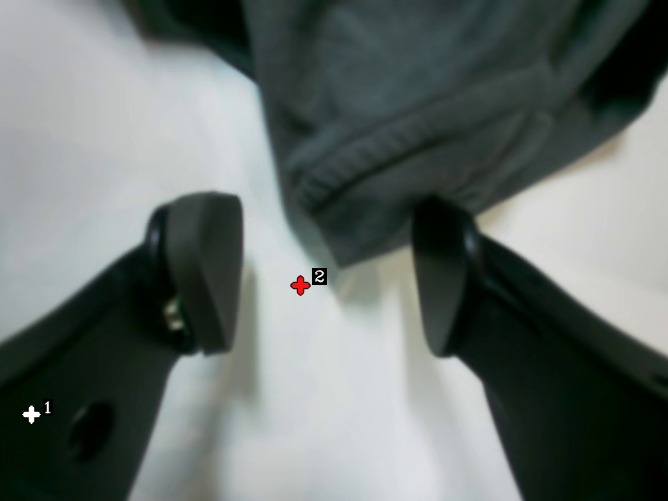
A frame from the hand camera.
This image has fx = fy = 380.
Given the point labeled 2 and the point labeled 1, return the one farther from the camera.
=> Ranking the point labeled 2 and the point labeled 1 by depth, the farther comes out as the point labeled 2.
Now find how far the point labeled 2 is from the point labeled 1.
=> The point labeled 2 lies at a distance from the point labeled 1 of about 4.0 inches.
